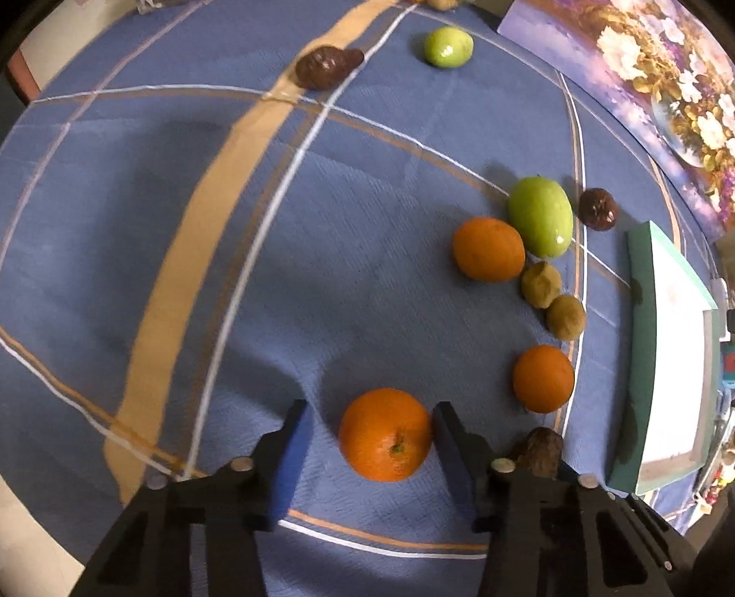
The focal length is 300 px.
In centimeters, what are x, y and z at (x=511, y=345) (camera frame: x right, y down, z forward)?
(7.7, 2.4, 14.5)

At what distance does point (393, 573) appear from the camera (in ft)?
0.349

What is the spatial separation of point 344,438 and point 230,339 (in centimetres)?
6.4

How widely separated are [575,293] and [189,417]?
0.753 ft

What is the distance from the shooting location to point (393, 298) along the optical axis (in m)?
0.137

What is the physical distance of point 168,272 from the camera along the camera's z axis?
12.0 centimetres

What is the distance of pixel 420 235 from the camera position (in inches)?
5.78

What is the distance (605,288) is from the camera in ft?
0.562

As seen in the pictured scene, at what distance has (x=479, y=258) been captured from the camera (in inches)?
5.01

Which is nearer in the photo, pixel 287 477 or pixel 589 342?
pixel 287 477

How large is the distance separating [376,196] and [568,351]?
145mm

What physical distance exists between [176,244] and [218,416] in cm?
8.4

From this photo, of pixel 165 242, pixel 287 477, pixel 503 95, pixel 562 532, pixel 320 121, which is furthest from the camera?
pixel 503 95

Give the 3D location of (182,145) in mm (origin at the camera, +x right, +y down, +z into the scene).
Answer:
(-106, -92, 134)

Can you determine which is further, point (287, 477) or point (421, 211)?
point (421, 211)

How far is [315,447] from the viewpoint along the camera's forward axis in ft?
0.385

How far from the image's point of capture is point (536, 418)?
140mm

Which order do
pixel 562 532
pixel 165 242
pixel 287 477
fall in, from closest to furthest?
pixel 562 532, pixel 287 477, pixel 165 242

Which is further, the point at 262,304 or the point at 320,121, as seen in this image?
the point at 320,121

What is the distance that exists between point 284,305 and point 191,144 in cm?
11.4

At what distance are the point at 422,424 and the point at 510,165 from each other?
172mm

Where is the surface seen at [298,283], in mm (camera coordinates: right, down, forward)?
(-30, -7, 131)

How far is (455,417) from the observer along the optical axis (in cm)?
9.9
